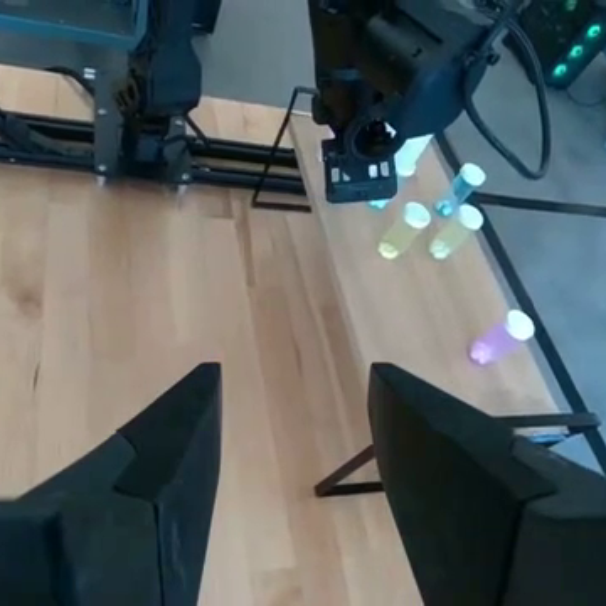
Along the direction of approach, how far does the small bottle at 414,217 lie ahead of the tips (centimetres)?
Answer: around 41.4 centimetres
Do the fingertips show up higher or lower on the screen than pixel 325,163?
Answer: lower
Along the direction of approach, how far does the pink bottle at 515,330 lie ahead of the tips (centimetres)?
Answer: around 33.6 centimetres
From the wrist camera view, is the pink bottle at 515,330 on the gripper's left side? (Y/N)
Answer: N
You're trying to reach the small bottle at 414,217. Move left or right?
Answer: right
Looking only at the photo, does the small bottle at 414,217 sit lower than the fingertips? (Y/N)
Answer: N
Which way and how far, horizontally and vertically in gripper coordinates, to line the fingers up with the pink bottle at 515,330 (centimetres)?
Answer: right: 23.4 centimetres, down: 13.5 centimetres
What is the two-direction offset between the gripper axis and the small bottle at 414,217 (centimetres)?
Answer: right: 16.0 centimetres, down: 5.2 centimetres
